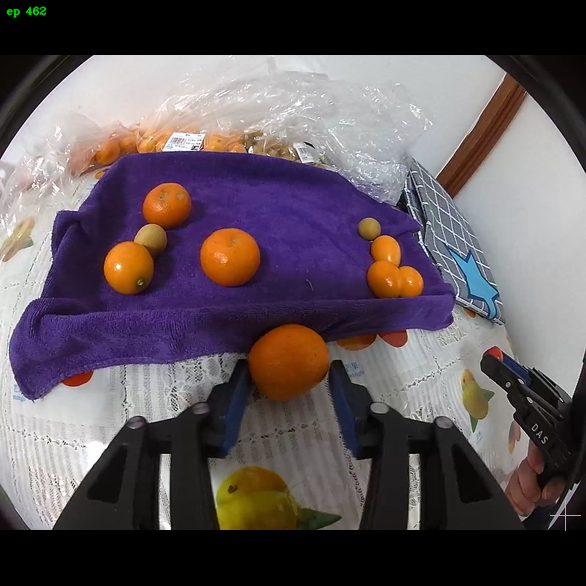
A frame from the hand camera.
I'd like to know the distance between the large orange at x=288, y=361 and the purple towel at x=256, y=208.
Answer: 16.6 cm
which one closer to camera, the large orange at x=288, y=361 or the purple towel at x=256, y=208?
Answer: The large orange
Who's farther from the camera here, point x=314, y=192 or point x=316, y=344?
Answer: Point x=314, y=192
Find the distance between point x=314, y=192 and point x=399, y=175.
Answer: 12.9 cm
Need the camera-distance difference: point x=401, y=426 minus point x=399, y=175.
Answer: -18.6 cm
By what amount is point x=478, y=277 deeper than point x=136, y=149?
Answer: 8.3 cm
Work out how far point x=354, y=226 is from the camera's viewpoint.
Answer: 24.3 cm
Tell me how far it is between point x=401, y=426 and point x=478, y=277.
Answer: 39.2 cm
